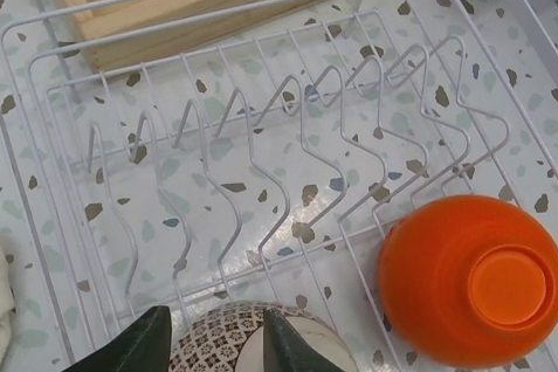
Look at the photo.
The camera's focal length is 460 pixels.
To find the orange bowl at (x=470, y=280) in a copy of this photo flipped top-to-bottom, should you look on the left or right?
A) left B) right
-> B
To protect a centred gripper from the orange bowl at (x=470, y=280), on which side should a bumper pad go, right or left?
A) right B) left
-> A
